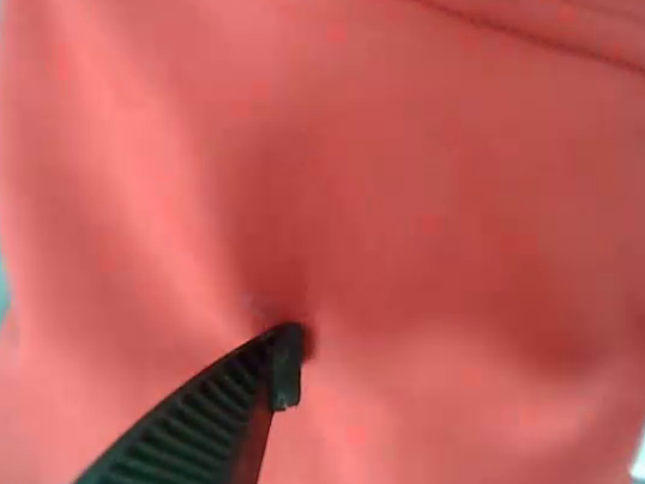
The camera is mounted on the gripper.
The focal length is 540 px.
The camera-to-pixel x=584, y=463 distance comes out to 126 mm.
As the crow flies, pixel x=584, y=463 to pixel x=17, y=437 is 145 mm.
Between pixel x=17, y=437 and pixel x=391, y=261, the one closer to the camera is pixel x=391, y=261.
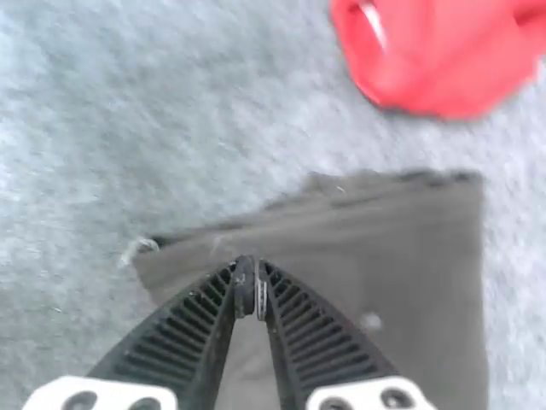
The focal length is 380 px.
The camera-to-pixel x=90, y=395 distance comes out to 70 mm.
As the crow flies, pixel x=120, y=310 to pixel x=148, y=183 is 66 mm.
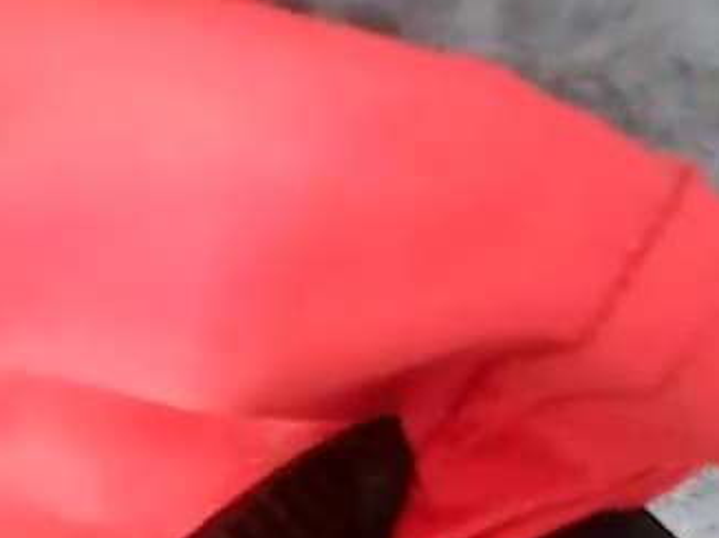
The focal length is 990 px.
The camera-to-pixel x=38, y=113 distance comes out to 95 mm.
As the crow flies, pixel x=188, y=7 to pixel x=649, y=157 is 45 mm.
